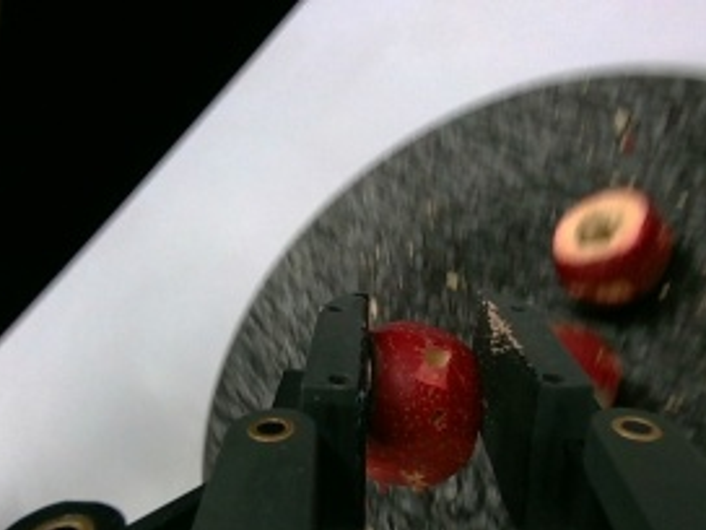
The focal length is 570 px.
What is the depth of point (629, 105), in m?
0.182
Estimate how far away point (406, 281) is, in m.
0.210
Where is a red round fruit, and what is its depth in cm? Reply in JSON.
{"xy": [611, 240], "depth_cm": 14.4}
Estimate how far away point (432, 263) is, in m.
0.207
